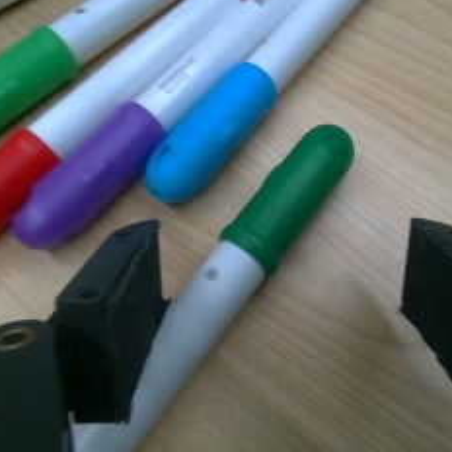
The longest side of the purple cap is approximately 4.7 cm.
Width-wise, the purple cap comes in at 1.6 cm.
